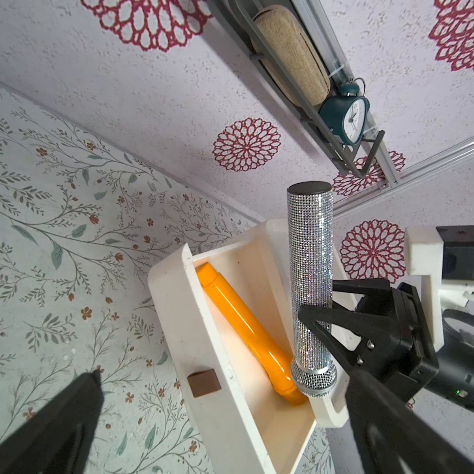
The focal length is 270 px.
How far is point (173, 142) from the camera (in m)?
0.59
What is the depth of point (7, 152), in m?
0.38
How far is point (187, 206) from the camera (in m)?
0.63
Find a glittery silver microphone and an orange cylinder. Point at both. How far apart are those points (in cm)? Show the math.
Glittery silver microphone: pixel (308, 196), depth ≈ 22.8 cm
Orange cylinder: pixel (268, 352), depth ≈ 37.3 cm
Gap in the image plane ≈ 18.7 cm
Depth gap = 37.3 - 22.8 = 14.5 cm
Total distance = √(gap in the image plane² + depth gap²) = √(18.7² + 14.5²) = 23.7 cm
